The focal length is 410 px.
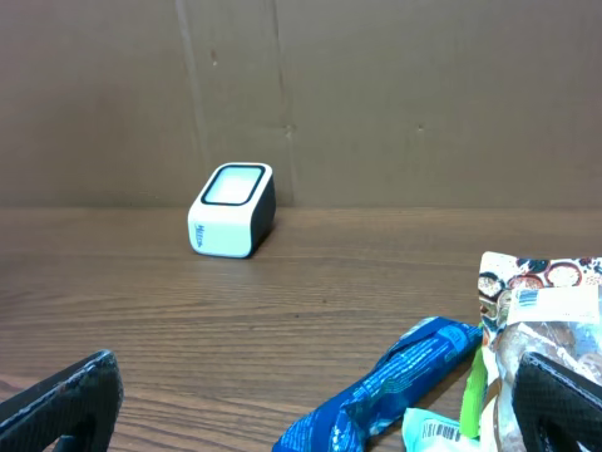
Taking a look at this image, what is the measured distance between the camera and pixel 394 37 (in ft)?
1.728

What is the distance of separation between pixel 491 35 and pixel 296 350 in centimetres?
44.7

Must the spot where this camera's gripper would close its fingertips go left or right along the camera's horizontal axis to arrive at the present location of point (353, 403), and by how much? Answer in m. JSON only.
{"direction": "right", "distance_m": 0.030}

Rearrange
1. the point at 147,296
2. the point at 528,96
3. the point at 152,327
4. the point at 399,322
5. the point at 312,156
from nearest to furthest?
the point at 399,322 < the point at 152,327 < the point at 147,296 < the point at 528,96 < the point at 312,156

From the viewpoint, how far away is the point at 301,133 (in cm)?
61.4

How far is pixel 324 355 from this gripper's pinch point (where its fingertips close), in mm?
273

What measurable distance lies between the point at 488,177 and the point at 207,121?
0.432 m

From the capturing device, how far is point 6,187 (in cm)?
80.1

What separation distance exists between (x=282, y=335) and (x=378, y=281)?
12.8 centimetres

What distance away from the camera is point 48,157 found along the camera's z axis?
748mm

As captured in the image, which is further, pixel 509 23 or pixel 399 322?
pixel 509 23

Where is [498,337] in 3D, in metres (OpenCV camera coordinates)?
(0.124, 0.070, 0.250)

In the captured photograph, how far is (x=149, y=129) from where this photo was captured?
67.5 cm

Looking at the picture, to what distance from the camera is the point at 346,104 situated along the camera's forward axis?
580mm

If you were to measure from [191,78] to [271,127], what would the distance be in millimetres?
142

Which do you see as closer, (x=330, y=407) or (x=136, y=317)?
(x=330, y=407)

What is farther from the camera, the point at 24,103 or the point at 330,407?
the point at 24,103

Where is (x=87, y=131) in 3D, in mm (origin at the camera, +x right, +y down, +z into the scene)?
(-365, -162, 705)

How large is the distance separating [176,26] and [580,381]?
2.130ft

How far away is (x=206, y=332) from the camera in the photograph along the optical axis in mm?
401

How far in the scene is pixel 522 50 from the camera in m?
0.497

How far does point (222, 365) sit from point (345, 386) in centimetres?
10.9

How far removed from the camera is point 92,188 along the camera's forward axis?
0.754m

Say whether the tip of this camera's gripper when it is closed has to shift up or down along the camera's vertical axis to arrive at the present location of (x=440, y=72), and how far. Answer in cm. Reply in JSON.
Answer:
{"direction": "up", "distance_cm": 23.8}

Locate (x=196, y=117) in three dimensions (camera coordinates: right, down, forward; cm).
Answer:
(-16.4, -17.1, 64.5)

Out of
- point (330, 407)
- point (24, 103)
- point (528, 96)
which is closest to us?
point (330, 407)

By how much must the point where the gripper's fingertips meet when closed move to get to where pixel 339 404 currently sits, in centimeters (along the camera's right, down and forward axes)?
(2.1, 7.7, 15.9)
